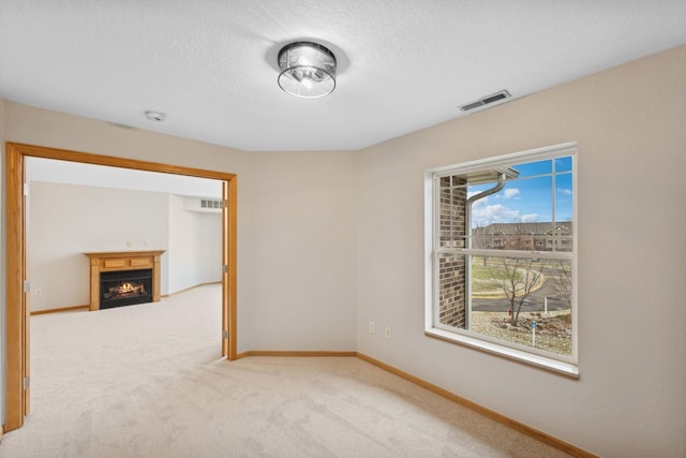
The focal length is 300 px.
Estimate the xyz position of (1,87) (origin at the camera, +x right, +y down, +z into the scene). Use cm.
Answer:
(-218, -91, 195)

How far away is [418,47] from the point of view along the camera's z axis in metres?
1.56

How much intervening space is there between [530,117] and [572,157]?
0.39 meters

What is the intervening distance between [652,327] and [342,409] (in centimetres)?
204

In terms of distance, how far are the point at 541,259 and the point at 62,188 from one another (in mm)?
7443

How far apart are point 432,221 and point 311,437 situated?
78.4 inches

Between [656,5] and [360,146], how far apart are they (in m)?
2.33

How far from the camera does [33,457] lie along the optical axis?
6.18 feet

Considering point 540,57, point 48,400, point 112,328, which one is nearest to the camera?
point 540,57

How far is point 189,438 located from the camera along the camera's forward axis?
2.06 meters

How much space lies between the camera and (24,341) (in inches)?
88.6

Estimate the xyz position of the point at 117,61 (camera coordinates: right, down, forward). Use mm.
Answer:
(-1241, -919, 1675)

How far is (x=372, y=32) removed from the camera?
145 centimetres

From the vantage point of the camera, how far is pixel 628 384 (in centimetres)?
172

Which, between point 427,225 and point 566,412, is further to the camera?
point 427,225

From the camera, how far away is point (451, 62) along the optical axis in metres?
1.70

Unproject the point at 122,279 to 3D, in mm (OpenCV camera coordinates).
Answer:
(-4384, 1003, 6062)

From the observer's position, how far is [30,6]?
1.27m

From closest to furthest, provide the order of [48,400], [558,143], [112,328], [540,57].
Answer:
[540,57], [558,143], [48,400], [112,328]

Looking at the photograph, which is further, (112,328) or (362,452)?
(112,328)

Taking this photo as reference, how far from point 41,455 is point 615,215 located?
12.4ft

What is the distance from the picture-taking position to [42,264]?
538 cm

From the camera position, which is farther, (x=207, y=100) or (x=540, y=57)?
(x=207, y=100)
